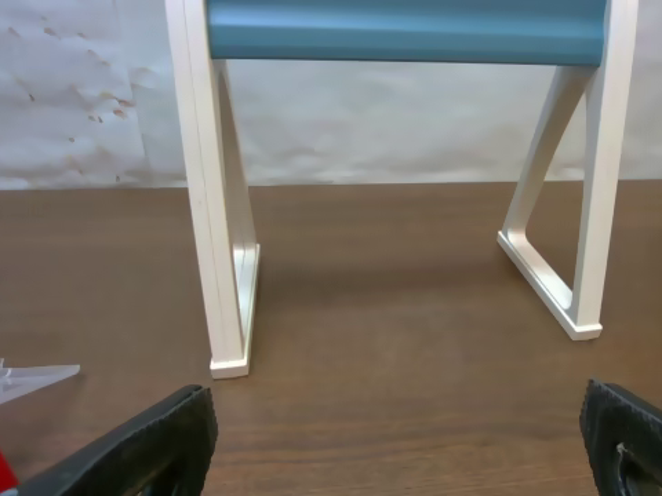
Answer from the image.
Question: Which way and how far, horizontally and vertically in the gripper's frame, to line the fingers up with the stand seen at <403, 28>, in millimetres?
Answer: 2 left / 63 up

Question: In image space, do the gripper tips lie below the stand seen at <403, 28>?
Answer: yes

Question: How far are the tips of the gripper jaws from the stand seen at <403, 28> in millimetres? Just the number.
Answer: 249

